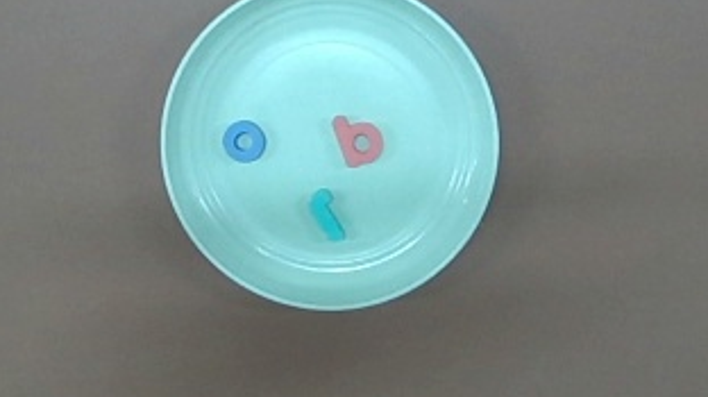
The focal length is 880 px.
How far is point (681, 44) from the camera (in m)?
0.525
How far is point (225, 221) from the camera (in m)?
0.533
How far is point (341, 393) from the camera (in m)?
0.561
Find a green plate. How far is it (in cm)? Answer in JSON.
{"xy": [330, 125], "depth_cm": 53.2}
